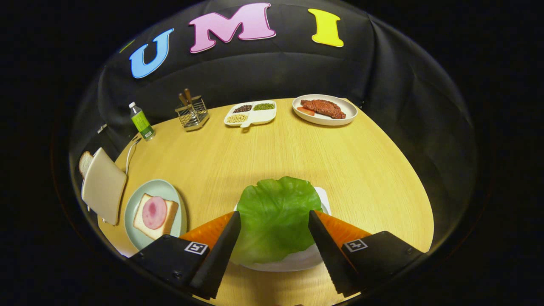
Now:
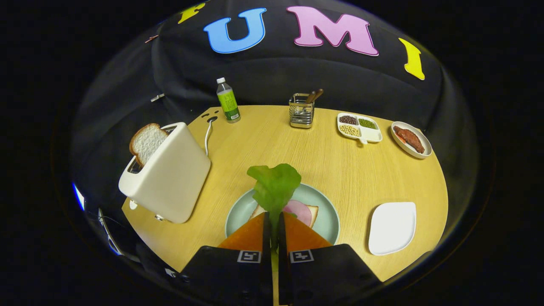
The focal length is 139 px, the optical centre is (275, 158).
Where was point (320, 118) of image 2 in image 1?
[216, 116]
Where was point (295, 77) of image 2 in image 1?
[194, 84]
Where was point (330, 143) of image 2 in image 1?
[213, 136]
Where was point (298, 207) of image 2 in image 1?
[156, 202]
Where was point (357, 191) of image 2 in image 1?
[223, 181]
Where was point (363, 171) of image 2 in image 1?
[238, 158]
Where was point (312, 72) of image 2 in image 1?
[208, 74]
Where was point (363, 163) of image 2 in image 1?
[241, 149]
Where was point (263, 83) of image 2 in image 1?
[171, 96]
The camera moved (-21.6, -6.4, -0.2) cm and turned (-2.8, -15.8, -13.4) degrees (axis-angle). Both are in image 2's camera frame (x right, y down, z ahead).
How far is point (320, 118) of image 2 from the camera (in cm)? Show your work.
Same point in image 1: (216, 116)
Lens distortion: too large to triangulate
Estimated depth ≈ 51.4 cm
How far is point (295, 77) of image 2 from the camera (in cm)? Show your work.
Same point in image 1: (194, 84)
Lens distortion: too large to triangulate
Estimated depth ≈ 51.7 cm
